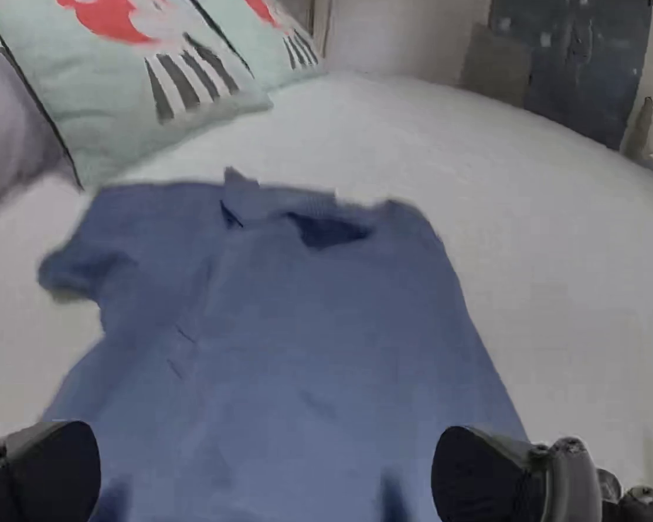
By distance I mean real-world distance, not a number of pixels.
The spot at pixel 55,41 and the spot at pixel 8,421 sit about 17.7 inches from each other.
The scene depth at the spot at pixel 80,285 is 8.0 inches.
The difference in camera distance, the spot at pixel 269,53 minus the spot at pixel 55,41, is 17.7 inches.
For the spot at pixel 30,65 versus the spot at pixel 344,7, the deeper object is the spot at pixel 344,7.
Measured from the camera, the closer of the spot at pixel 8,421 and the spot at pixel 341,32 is the spot at pixel 8,421.
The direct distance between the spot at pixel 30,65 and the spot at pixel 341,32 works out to 101.4 inches.
